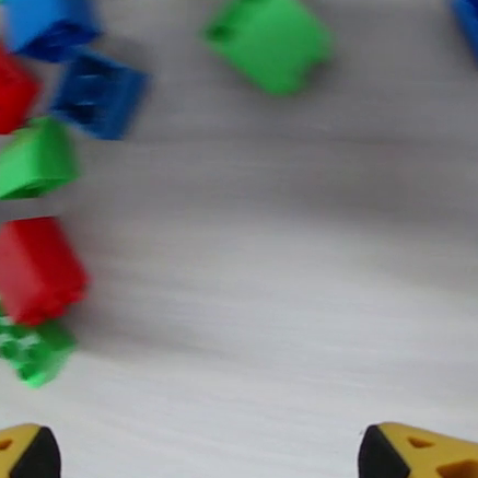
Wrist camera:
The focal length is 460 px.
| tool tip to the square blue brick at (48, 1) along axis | 14 cm |
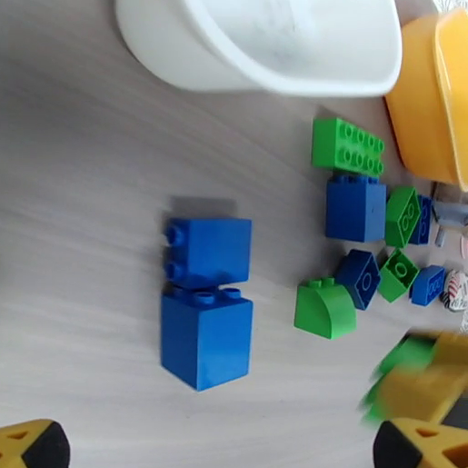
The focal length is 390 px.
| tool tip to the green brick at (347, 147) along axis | 18 cm |
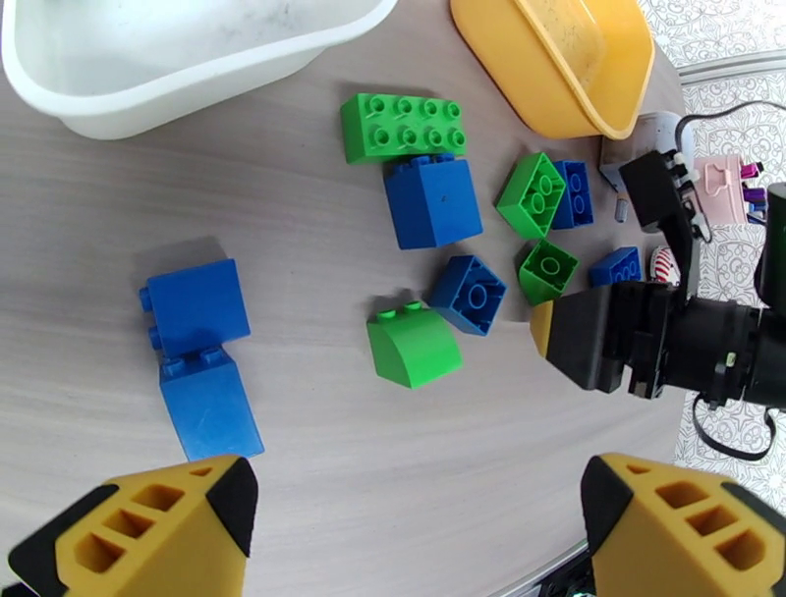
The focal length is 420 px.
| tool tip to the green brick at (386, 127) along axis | 15 cm |
